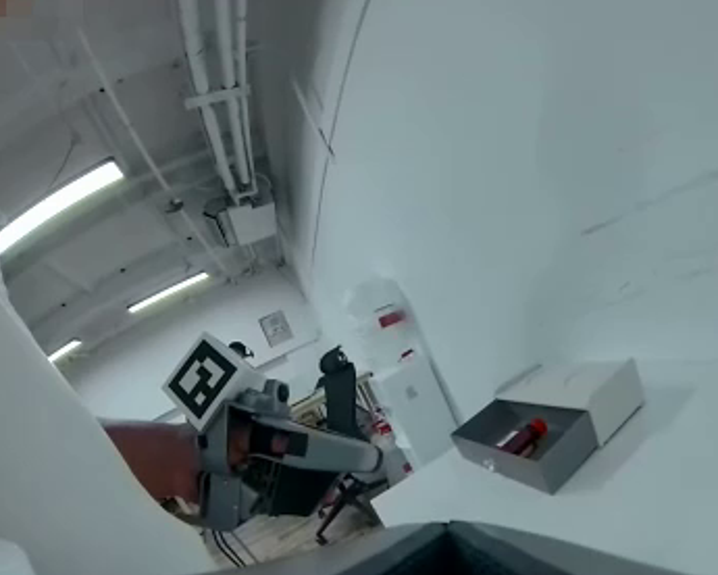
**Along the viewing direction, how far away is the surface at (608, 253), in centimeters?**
49.0 centimeters

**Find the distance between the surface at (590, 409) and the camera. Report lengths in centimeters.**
31.4 centimeters

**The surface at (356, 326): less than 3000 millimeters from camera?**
yes

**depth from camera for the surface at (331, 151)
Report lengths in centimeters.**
178.2 centimeters

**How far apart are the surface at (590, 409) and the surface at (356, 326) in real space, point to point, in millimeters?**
1253 millimeters

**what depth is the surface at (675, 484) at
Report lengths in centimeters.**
17.0 centimeters

